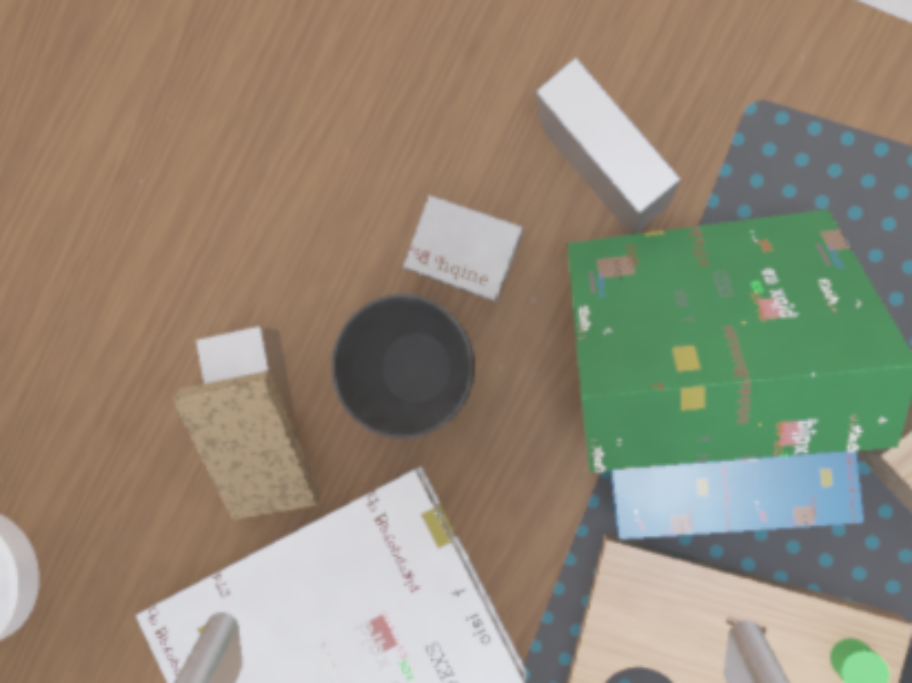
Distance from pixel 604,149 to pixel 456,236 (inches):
4
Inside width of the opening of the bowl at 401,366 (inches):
3
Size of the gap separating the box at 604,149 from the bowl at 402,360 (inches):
4
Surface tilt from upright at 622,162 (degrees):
90
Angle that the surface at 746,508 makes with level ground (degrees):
0
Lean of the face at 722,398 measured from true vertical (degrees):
48
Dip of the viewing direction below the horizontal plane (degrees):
80
